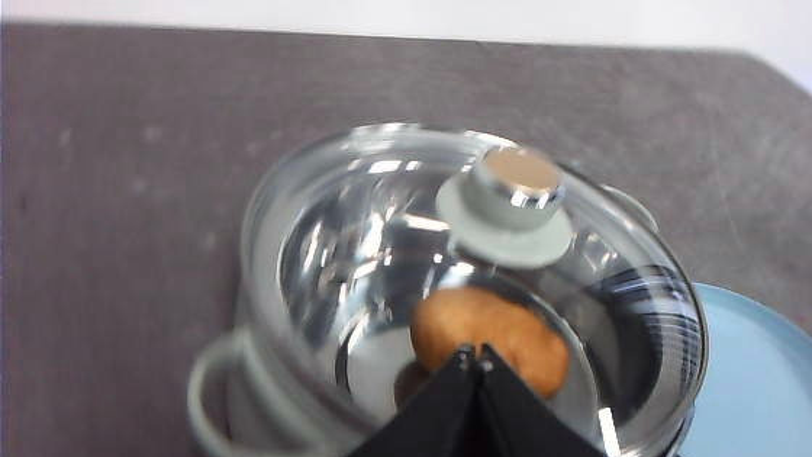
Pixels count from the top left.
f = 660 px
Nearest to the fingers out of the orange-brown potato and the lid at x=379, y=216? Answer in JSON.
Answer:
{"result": "orange-brown potato"}
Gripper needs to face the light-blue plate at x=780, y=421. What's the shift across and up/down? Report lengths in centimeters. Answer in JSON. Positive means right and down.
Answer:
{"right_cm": 23.1, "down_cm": 23.7}
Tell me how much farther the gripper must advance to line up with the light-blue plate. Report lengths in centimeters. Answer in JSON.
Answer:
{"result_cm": 30.4}
